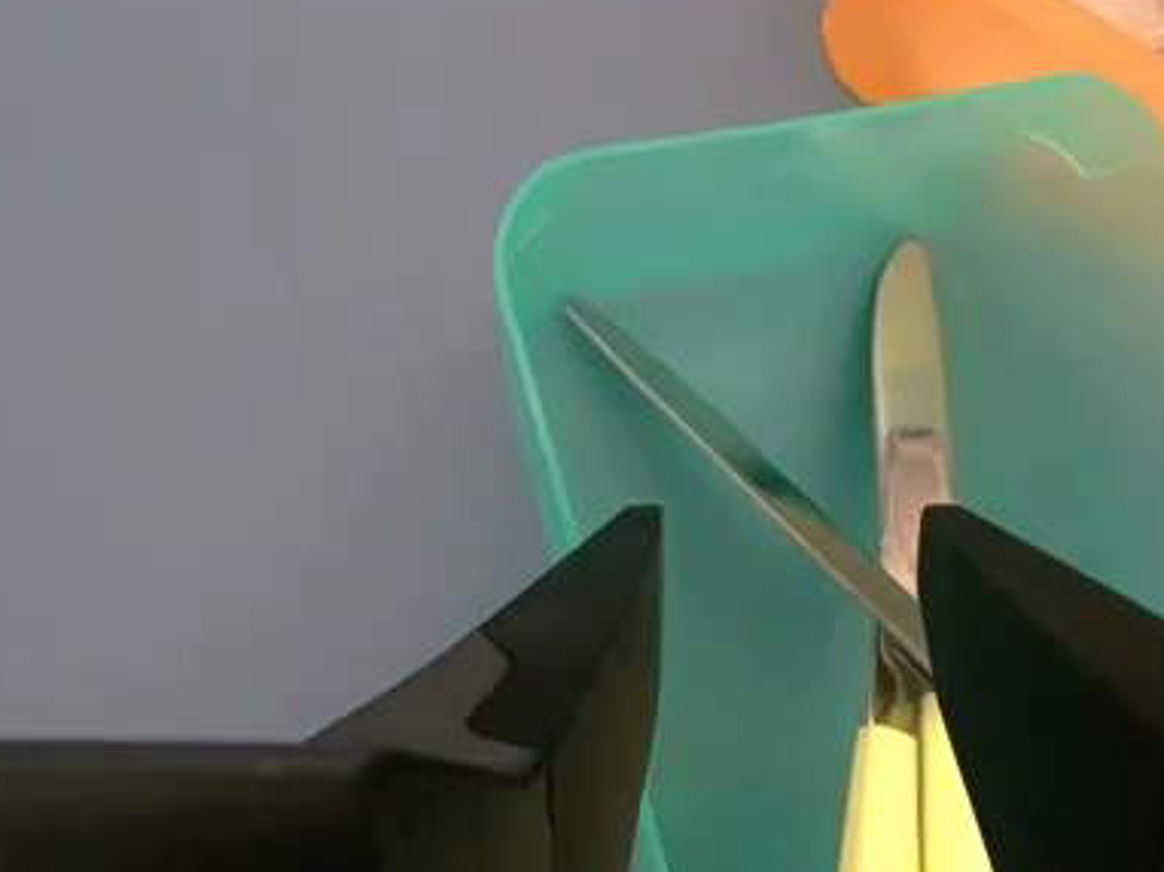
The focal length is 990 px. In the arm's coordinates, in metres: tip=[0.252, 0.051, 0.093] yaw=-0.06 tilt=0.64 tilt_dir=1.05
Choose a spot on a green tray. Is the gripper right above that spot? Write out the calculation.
Green tray: at (1089, 425)
Where the gripper would land: (592, 566)
Gap right in the picture ≈ 0.098 m
Gap up in the picture ≈ 0.029 m
Picture right, in the arm's axes = (cos(yaw), sin(yaw)) = (cos(-0.06), sin(-0.06)) = (0.998, -0.060)
Picture up, in the arm's axes = (-sin(yaw), cos(yaw)) = (0.060, 0.998)
Move = gap right · picture right + gap up · picture up = 0.098 · (0.998, -0.060) + 0.029 · (0.060, 0.998) = (0.100, 0.023) m
Target = tip + move = (0.252, 0.051) + (0.100, 0.023) = (0.352, 0.074) m
Length of the move = √(0.100² + 0.023²) = 0.103 m
Lined up (within 0.02 m)? 0.103 ≥ 0.02, so no
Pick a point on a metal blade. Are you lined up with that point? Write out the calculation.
Metal blade: at (696, 428)
Where the gripper would land: (592, 566)
Gap right in the picture ≈ 0.016 m
Gap up in the picture ≈ 0.027 m
Picture right, in the arm's axes = (cos(yaw), sin(yaw)) = (cos(-0.06), sin(-0.06)) = (0.998, -0.060)
Picture up, in the arm's axes = (-sin(yaw), cos(yaw)) = (0.060, 0.998)
Move = gap right · picture right + gap up · picture up = 0.016 · (0.998, -0.060) + 0.027 · (0.060, 0.998) = (0.018, 0.026) m
Target = tip + move = (0.252, 0.051) + (0.018, 0.026) = (0.270, 0.077) m
Length of the move = √(0.018² + 0.026²) = 0.032 m
Lined up (within 0.02 m)? 0.032 ≥ 0.02, so no
